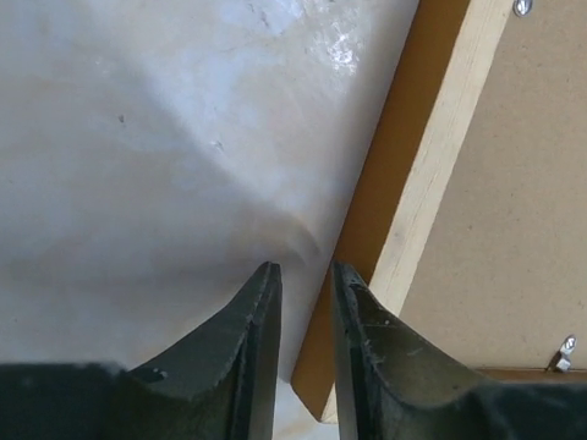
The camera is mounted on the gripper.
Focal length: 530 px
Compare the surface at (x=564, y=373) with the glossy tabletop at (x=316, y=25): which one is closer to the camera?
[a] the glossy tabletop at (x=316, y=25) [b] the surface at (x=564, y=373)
a
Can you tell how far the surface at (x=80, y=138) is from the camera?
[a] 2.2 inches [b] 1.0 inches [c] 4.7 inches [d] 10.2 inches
c
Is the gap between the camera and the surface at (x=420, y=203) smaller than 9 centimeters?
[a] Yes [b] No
b
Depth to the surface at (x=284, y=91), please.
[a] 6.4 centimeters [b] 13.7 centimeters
b
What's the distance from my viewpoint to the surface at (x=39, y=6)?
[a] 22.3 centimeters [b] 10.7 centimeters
b
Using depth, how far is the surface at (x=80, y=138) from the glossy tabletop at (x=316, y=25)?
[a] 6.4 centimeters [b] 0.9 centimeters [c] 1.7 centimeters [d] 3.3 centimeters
a
